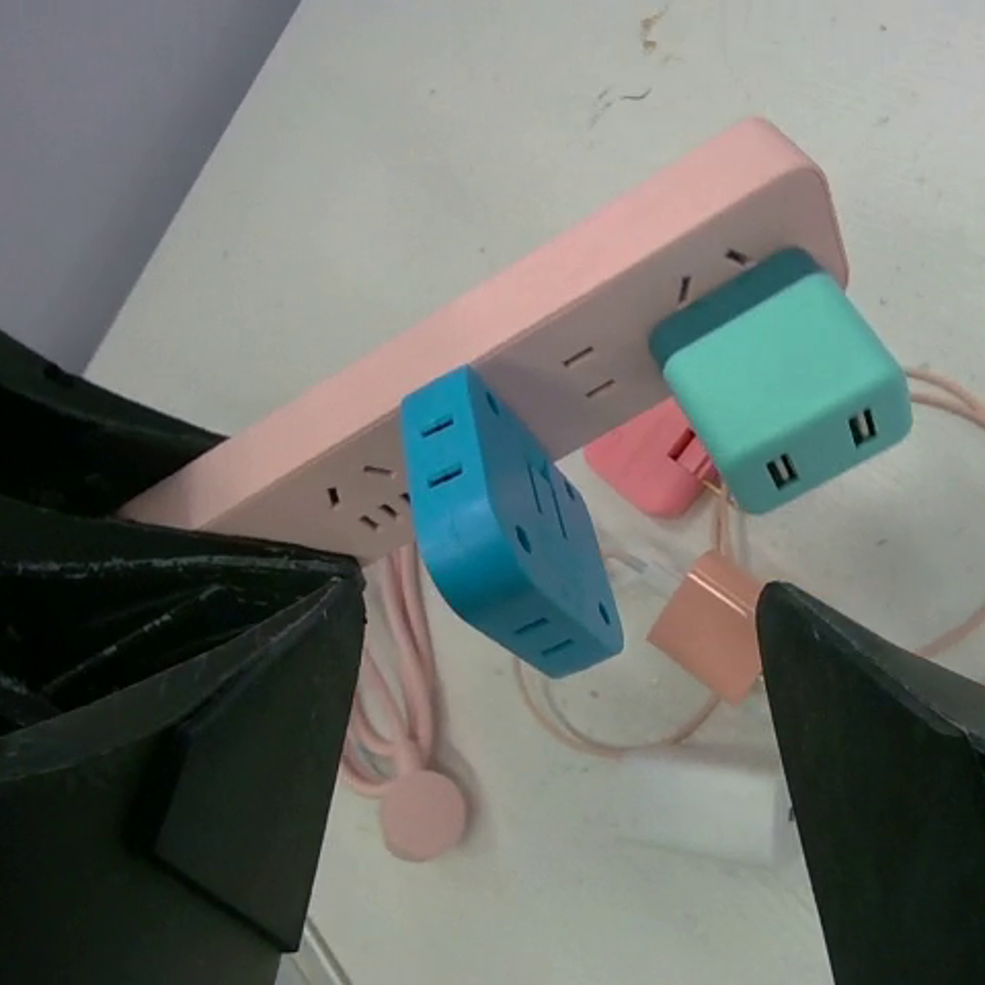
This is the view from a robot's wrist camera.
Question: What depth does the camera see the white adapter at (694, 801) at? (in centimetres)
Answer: 26.6cm

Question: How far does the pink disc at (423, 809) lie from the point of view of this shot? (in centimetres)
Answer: 37.2cm

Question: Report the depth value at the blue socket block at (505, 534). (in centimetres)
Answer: 14.3cm

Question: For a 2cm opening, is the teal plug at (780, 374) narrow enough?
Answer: no

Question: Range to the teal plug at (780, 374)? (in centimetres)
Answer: 15.9cm

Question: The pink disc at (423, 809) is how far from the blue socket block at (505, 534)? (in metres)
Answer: 0.271m

